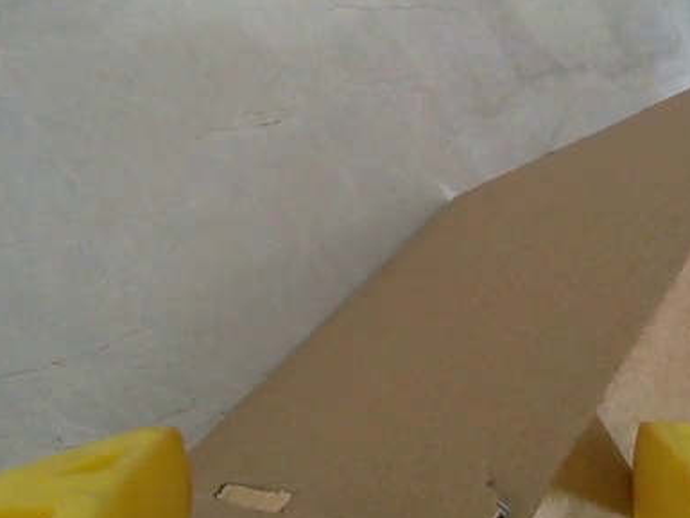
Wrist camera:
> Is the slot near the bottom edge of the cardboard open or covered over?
The slot is open, with a lighter tan surface showing through it.
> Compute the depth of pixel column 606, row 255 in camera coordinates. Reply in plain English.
The camera sees pixel column 606, row 255 at a depth of 12.9 centimeters.
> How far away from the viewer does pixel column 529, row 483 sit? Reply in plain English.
The z-distance from the camera to pixel column 529, row 483 is 8.8 centimeters.
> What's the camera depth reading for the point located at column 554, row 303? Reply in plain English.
Measured from the camera, the point located at column 554, row 303 is 12.6 centimeters away.
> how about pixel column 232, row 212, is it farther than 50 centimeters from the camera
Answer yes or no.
No
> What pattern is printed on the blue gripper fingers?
They're yellow, with no printed pattern.
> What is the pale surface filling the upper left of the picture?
It is a light grey surface with faint, dark, vein-like lines, like marble or stone.
